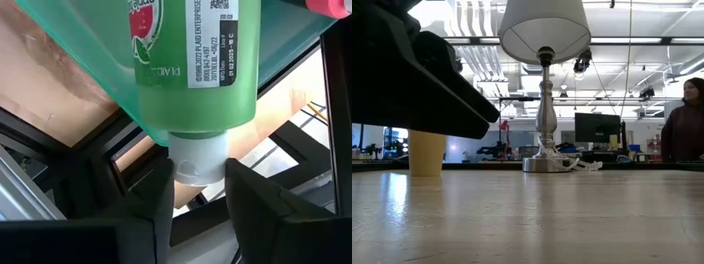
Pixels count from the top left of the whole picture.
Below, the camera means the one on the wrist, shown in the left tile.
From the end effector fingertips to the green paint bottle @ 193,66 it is 2.0 in.
